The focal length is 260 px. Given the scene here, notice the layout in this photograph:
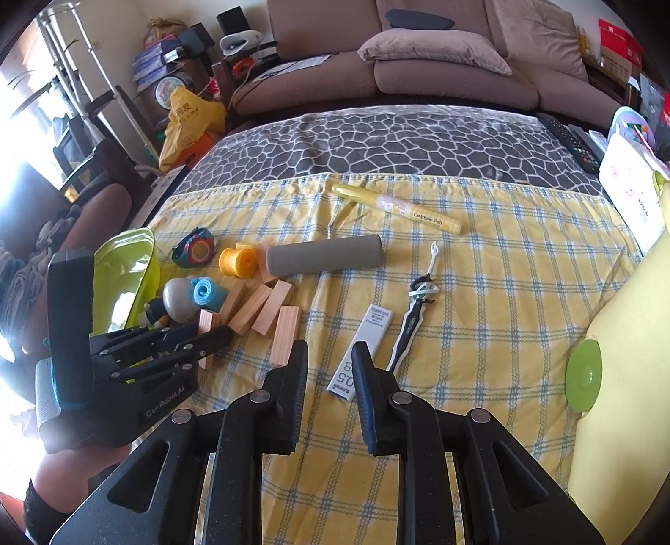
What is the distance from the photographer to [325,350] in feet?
0.644

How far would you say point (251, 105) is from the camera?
877 millimetres

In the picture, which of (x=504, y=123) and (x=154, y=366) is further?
(x=504, y=123)

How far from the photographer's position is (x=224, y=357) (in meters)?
0.207

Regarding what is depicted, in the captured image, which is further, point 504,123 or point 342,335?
point 504,123

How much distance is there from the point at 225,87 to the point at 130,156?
73.3cm

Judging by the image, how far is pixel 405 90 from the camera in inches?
28.74

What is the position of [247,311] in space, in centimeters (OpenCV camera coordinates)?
(-7.8, 3.5, 22.0)

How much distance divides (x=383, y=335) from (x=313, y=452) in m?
0.102

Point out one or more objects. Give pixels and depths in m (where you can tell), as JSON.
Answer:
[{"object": "pale yellow tray", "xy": [621, 337]}, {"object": "grey pencil-lead case", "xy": [368, 337]}, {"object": "black-and-white toy sword", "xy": [412, 320], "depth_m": 0.192}]

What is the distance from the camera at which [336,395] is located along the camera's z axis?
0.174m

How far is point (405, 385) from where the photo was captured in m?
0.168

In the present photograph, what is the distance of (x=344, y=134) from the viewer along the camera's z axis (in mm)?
386

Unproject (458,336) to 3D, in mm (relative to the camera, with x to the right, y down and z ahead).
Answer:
(95, 48, 180)

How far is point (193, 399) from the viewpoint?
18.7 cm

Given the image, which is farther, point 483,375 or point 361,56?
point 361,56

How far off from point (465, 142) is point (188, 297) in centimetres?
41.4

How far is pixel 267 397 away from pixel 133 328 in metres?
0.192
